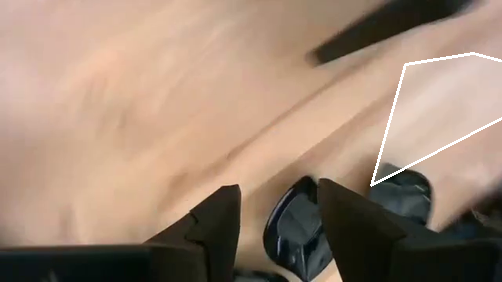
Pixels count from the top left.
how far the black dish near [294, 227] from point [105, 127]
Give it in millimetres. 201
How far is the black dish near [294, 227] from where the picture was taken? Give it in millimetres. 251
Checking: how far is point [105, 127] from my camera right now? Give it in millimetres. 228
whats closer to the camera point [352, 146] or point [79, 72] point [79, 72]
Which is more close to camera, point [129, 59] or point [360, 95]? point [129, 59]
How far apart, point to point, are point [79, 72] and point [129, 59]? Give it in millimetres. 44
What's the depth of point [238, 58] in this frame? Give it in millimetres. 238
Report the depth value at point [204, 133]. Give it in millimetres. 243
